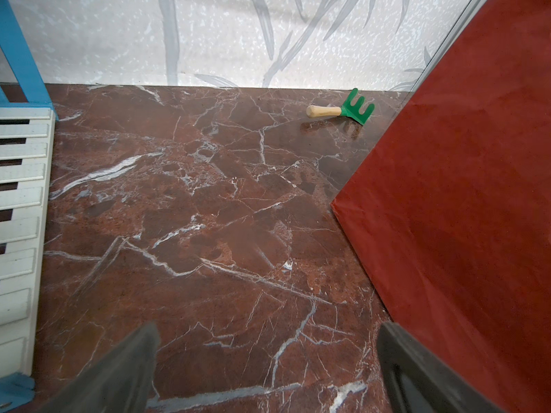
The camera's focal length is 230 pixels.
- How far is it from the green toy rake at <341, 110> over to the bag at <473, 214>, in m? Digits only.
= 0.368
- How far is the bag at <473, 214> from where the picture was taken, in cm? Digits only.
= 18.0
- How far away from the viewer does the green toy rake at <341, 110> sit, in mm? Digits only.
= 493
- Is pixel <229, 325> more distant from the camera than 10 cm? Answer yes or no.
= Yes
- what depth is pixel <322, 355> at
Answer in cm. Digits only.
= 20.9
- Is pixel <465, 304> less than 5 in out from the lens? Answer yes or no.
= No
